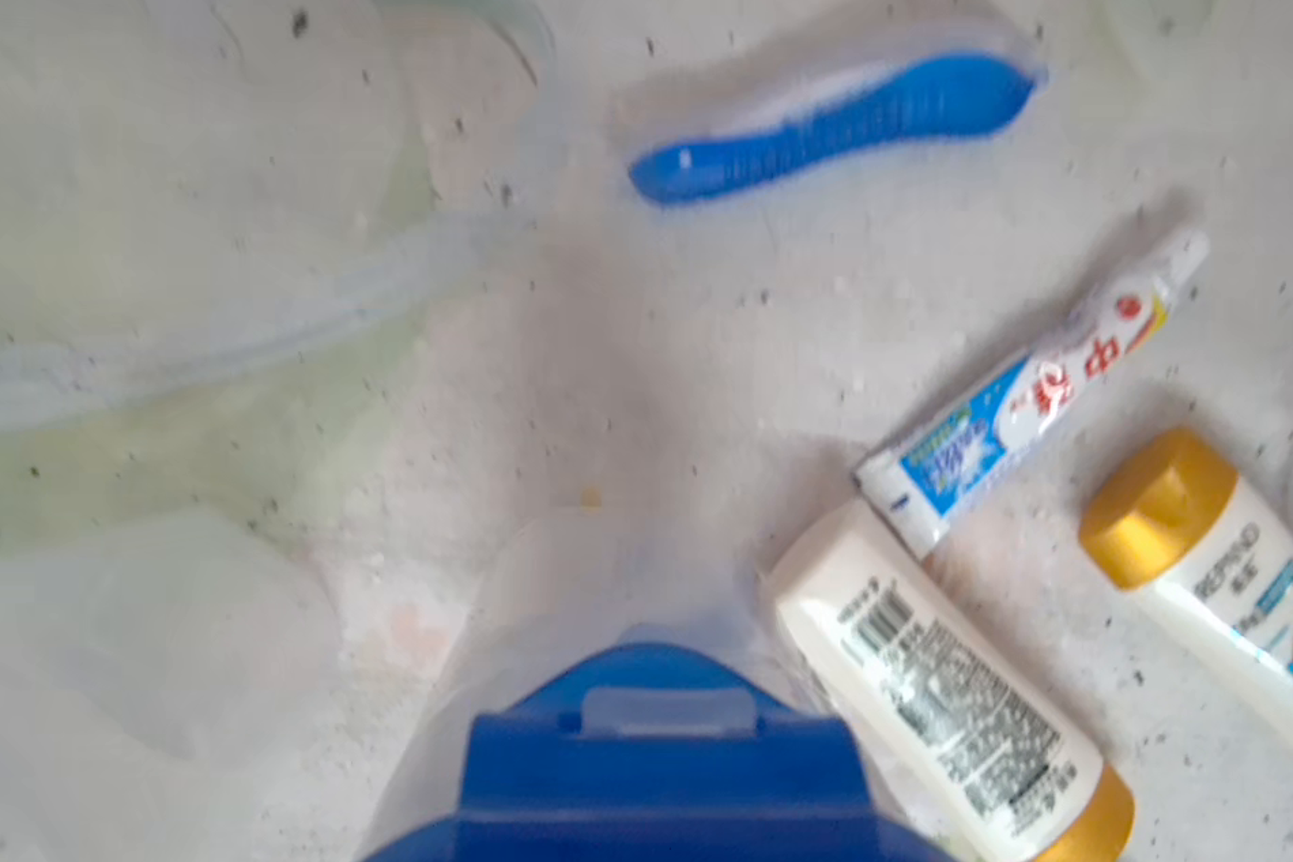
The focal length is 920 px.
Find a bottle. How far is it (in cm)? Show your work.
Pixel: (920, 681)
Opposite edges: (895, 759), (1002, 658)
Size in the image = sqrt((1002 - 895)**2 + (759 - 658)**2) = 147 px
Real size ~ 3.8 cm
Depth = focal length * real size / size in the image = 920 * 3.8 / 147 = 23.8 cm
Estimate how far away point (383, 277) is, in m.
0.241
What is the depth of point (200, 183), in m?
0.234
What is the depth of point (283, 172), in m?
0.235
